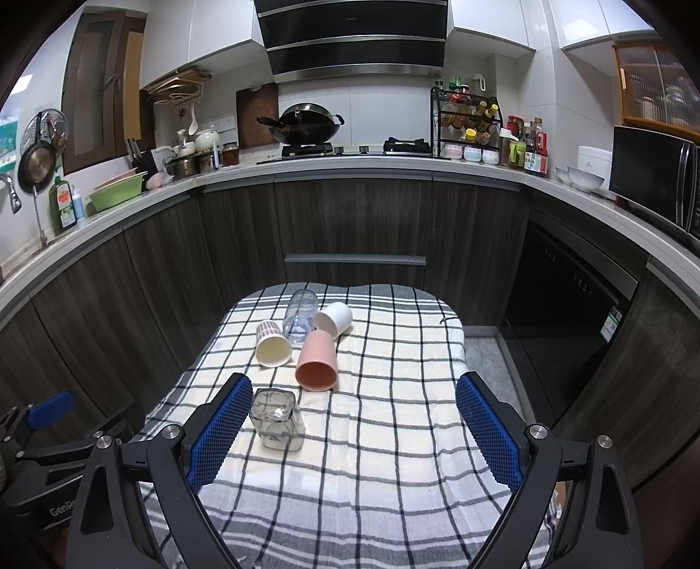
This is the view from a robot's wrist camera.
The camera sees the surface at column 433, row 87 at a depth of 40.6in.
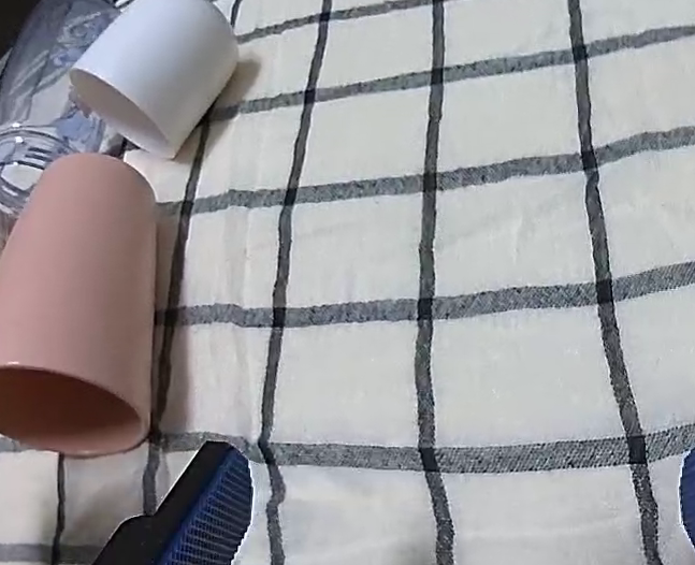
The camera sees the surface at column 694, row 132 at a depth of 8.1in.
